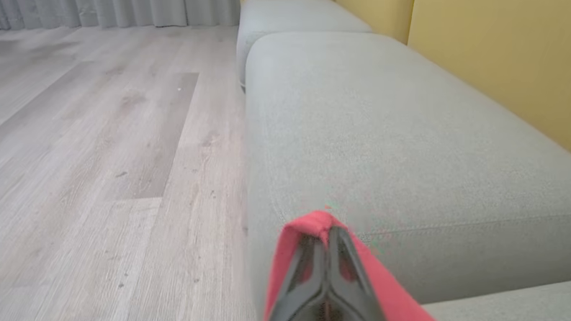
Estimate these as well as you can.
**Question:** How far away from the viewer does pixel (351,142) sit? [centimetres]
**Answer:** 56.0cm.

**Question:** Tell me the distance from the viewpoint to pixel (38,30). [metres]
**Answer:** 3.219m.

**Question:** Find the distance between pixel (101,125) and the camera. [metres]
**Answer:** 1.517m.

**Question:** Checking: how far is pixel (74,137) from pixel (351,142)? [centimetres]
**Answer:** 124.6cm.

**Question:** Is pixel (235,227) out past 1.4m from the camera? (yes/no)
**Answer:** No.

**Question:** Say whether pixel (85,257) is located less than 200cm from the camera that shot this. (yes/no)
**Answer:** Yes.

